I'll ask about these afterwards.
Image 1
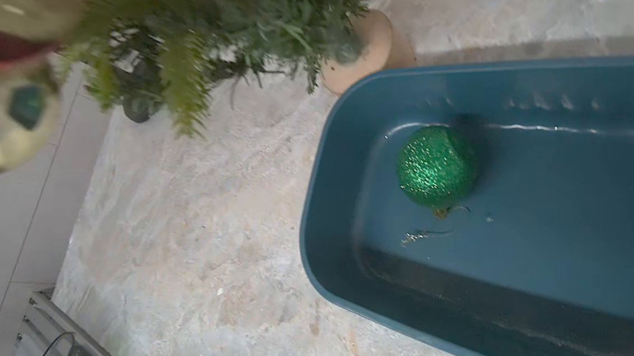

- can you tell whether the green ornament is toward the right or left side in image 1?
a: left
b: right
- b: right
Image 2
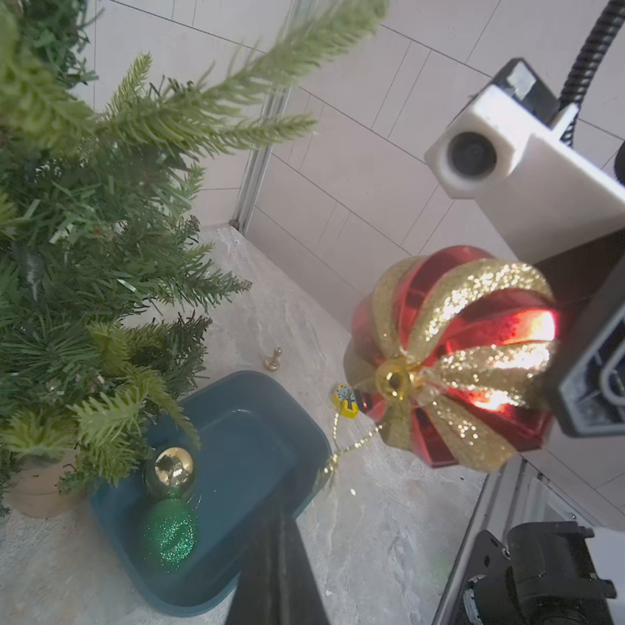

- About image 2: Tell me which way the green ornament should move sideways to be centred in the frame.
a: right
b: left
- a: right
